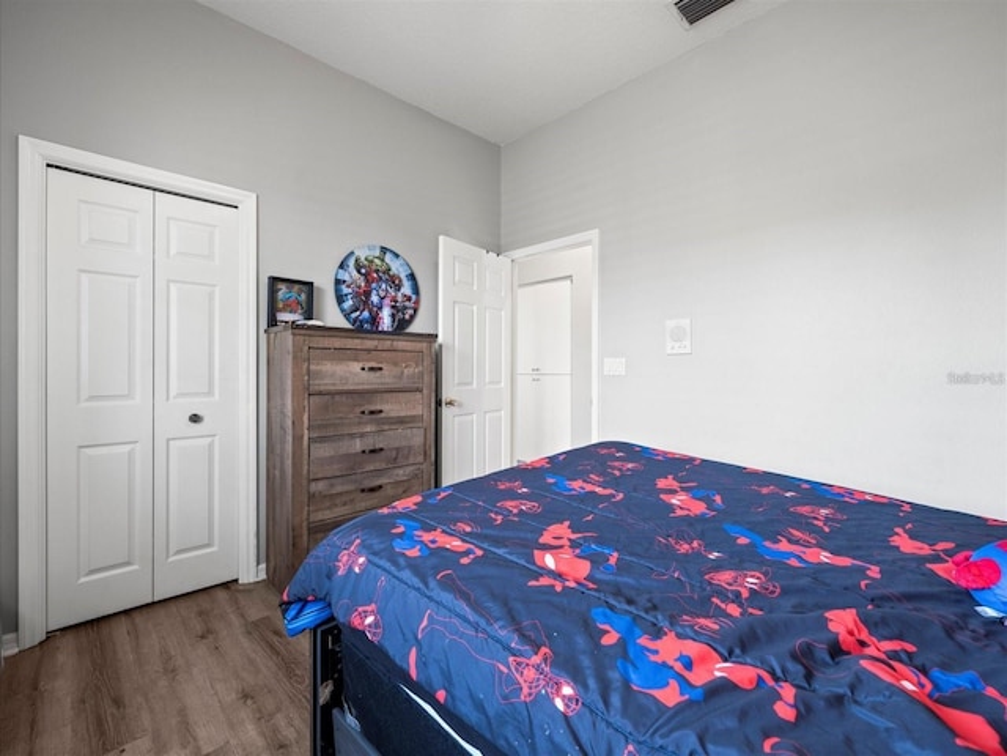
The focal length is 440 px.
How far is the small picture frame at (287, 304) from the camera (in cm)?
250.0
